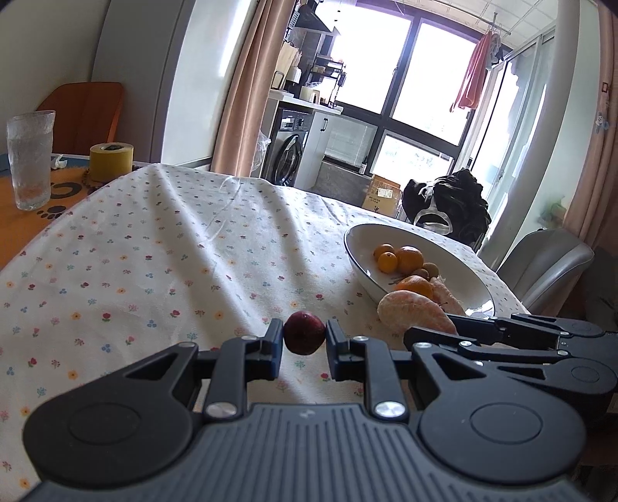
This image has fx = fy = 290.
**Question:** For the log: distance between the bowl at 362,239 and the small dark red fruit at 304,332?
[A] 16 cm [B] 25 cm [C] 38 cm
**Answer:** [B]

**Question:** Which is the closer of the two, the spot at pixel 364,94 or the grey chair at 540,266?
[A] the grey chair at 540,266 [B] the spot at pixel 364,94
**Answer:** [A]

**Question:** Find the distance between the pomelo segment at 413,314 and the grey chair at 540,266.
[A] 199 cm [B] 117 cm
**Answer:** [B]

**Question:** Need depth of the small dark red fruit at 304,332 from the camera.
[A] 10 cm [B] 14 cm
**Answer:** [B]

